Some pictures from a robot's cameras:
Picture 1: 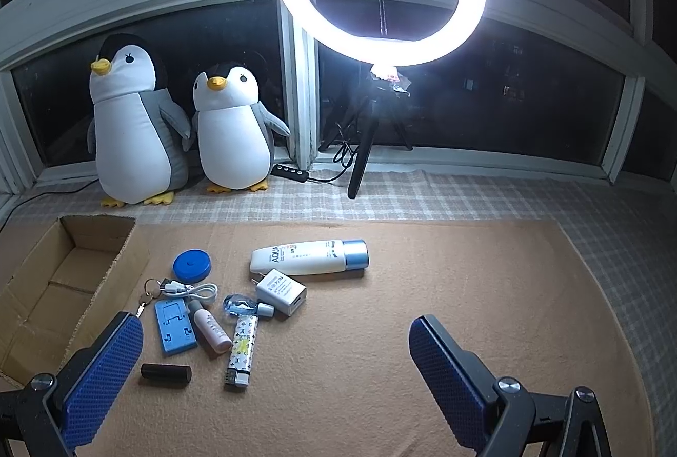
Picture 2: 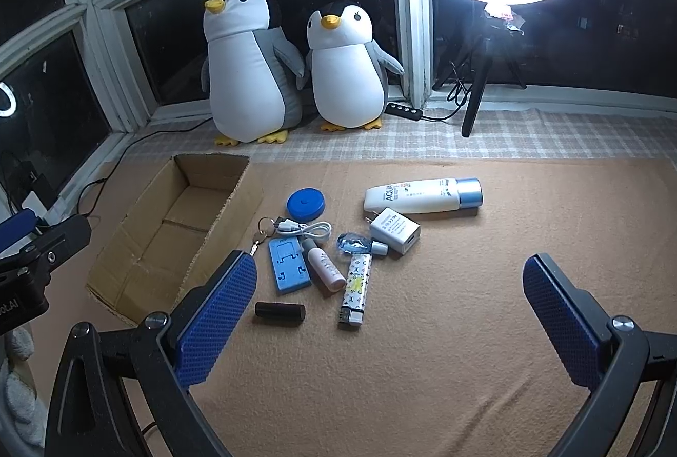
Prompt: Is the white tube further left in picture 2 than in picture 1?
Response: No

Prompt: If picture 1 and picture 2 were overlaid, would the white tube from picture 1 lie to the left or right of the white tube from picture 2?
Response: Left

